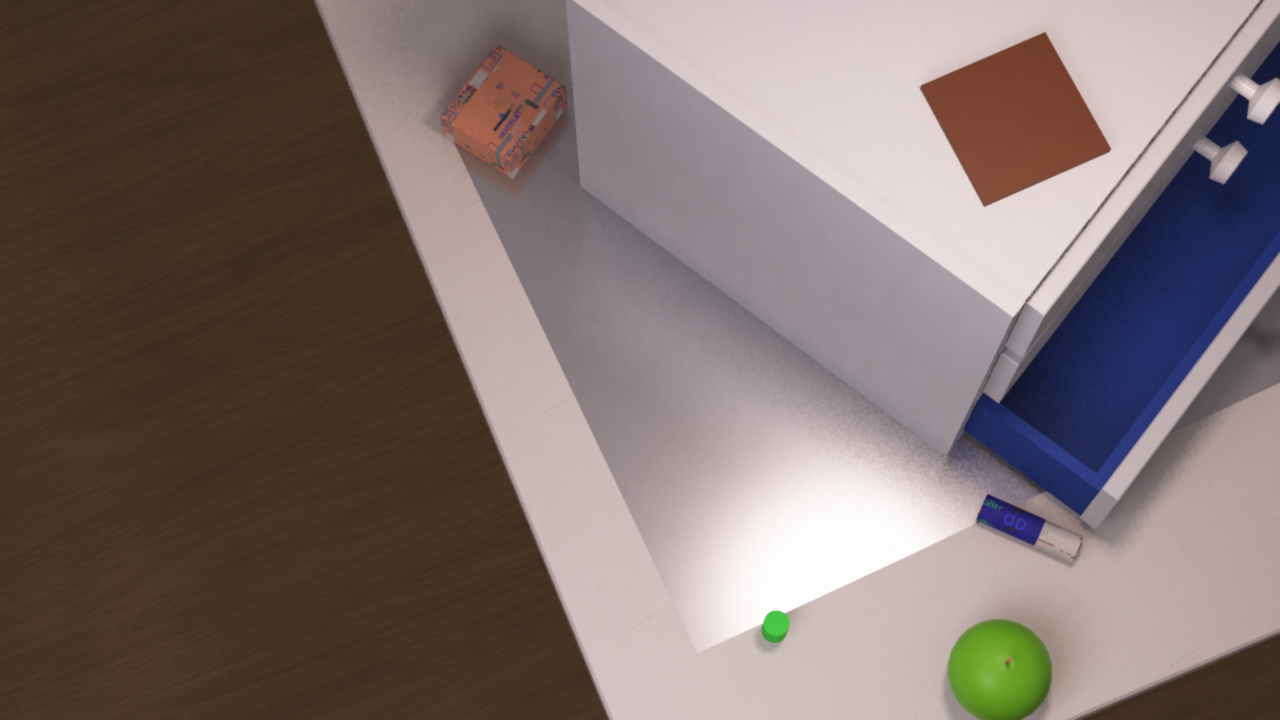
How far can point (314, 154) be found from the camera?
234.0cm

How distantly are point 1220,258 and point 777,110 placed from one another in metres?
0.404

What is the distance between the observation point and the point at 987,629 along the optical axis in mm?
1365

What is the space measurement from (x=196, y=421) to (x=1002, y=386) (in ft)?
3.737

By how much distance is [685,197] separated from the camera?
54.27 inches

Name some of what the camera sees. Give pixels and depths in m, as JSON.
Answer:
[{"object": "tile", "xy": [1015, 119], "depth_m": 1.209}, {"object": "box", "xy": [504, 111], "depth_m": 1.486}]

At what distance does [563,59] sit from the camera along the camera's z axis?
5.030ft

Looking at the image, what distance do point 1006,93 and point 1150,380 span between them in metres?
0.311

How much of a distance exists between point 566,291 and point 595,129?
137 millimetres

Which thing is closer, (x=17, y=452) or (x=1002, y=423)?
(x=1002, y=423)

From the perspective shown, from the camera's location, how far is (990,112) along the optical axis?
47.65 inches

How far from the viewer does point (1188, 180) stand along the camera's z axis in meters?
1.490

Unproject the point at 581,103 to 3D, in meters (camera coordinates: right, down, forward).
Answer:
(-0.035, -0.155, 1.367)

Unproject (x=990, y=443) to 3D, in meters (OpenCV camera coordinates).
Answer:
(0.222, 0.053, 1.428)

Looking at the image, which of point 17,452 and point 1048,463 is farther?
point 17,452

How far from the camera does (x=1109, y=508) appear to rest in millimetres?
1371

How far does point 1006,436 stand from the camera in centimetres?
139.7

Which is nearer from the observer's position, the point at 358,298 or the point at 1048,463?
the point at 1048,463
